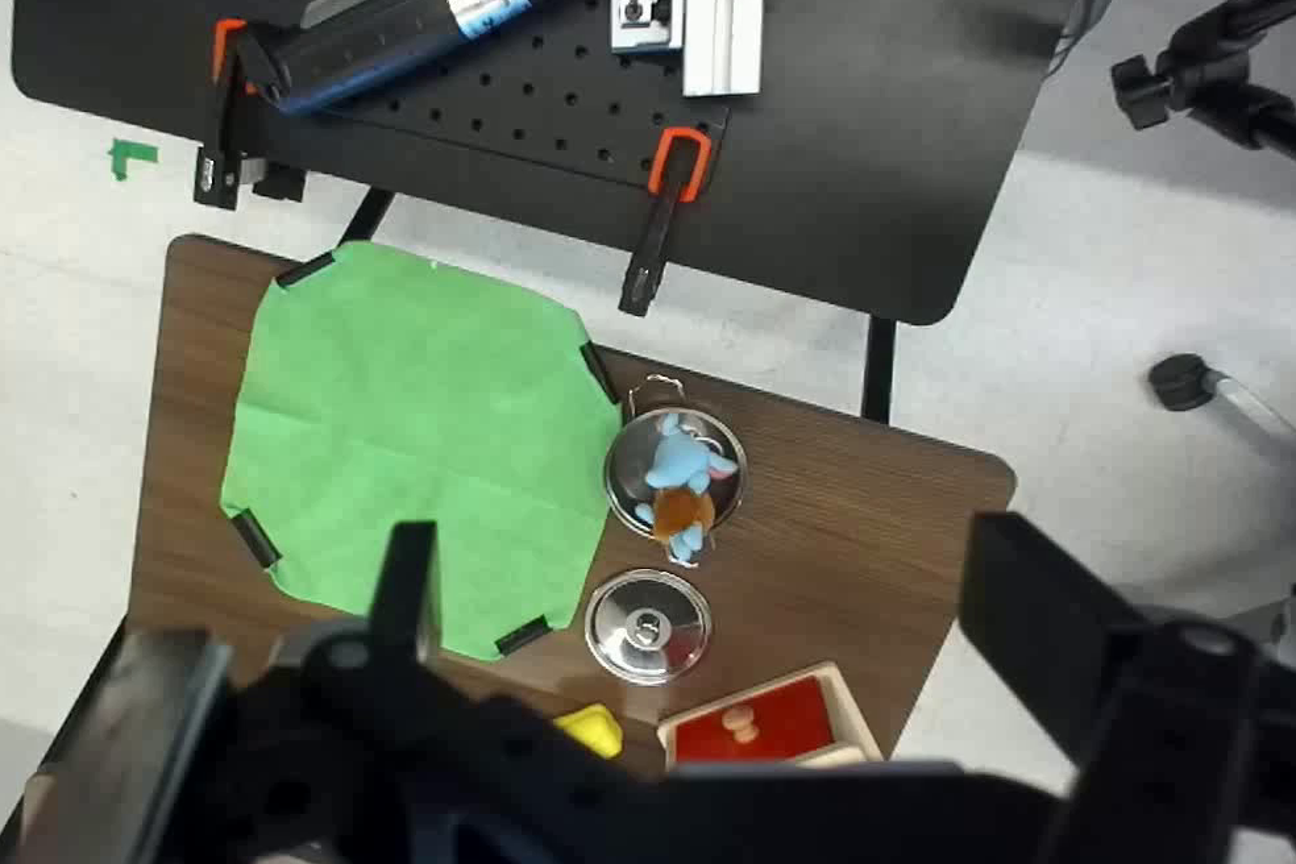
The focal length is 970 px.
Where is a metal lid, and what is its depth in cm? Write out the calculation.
Pixel: (651, 618)
Opposite edges: (585, 626), (710, 626)
Span in pixels = 710 − 585 = 125 px
True span ≈ 9.7 cm
Distance from the camera = focal length × true span ÷ span in pixels = 970 × 9.7 ÷ 125 = 75.3 cm
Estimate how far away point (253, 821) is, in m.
0.112
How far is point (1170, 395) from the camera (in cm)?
125.3
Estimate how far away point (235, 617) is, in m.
0.816
